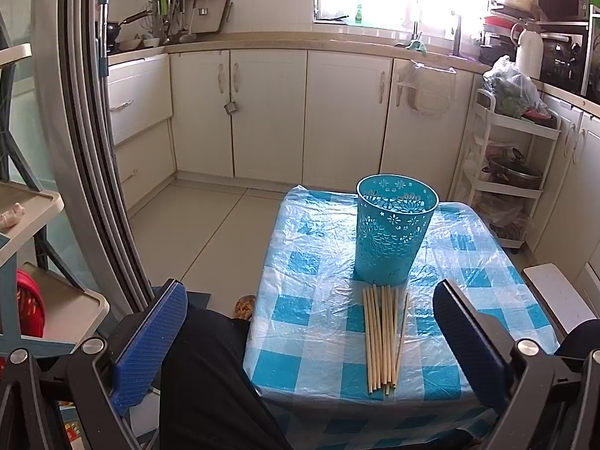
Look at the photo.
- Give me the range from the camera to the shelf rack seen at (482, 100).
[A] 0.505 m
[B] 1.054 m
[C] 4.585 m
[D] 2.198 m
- [B]
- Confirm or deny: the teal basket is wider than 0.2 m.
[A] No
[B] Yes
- [A]
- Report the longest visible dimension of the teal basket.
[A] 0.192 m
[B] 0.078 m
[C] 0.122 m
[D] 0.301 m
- [A]
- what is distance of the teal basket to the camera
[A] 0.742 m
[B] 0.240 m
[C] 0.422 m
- [C]
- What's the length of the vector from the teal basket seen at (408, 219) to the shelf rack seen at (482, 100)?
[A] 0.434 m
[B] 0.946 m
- [B]
